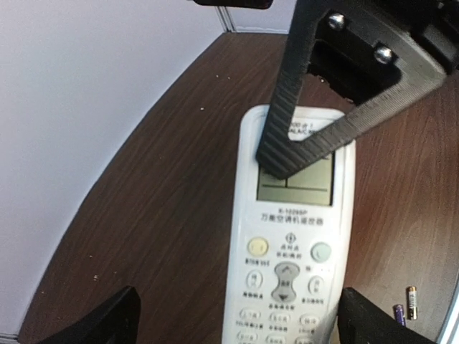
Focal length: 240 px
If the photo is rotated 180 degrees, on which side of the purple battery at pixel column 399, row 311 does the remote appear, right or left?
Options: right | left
right
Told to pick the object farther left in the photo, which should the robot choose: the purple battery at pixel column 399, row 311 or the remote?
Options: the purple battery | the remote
the remote
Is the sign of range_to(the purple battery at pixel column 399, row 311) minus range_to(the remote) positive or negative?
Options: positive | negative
positive
